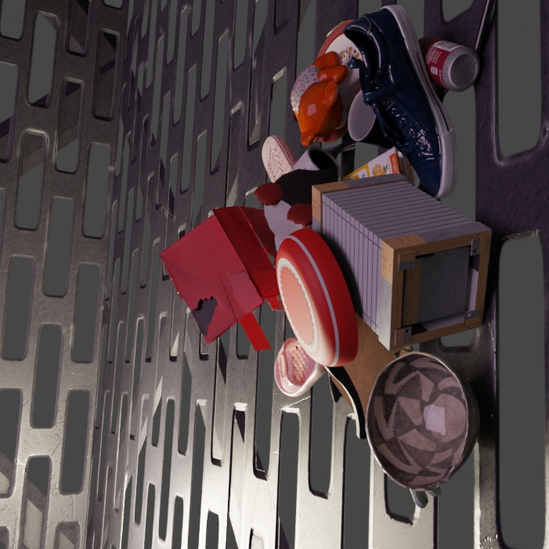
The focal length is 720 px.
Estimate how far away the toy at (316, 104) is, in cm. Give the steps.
Edge pixels: (322, 54), (311, 144)
Physical size across the view ≈ 16.4 cm
Size in the image = √((322 − 311)² + (144 − 54)²) = 91 px
Distance = focal length × physical size ÷ size in the image = 720 × 16.4 ÷ 91 = 129.8 cm
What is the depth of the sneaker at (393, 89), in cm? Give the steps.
Edge pixels: (368, 13), (437, 198)
Physical size across the view ≈ 28.6 cm
Size in the image = √((437 − 368)² + (198 − 13)²) = 197 px
Distance = focal length × physical size ÷ size in the image = 720 × 28.6 ÷ 197 = 104.5 cm
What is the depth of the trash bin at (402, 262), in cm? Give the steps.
Edge pixels: (312, 228), (490, 228)
Physical size across the view ≈ 24.9 cm
Size in the image = 490 − 312 = 178 px
Distance = focal length × physical size ÷ size in the image = 720 × 24.9 ÷ 178 = 100.7 cm
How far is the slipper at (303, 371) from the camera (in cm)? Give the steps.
Edge pixels: (278, 351), (312, 386)
Physical size across the view ≈ 9.2 cm
Size in the image = √((312 − 278)² + (386 − 351)²) = 49 px
Distance = focal length × physical size ÷ size in the image = 720 × 9.2 ÷ 49 = 135.2 cm
